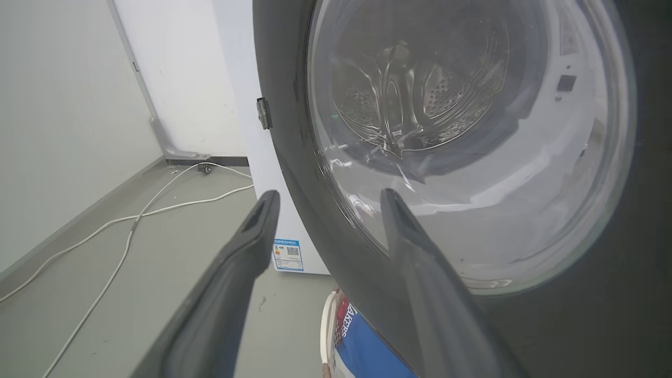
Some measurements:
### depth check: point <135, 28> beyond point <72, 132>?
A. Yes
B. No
A

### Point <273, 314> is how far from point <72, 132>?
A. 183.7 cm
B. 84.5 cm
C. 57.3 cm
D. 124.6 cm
B

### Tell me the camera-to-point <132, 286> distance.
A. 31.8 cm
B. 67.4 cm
B

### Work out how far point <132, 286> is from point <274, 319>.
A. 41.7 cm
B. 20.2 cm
A

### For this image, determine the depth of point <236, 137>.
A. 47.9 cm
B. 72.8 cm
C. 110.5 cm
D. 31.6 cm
C

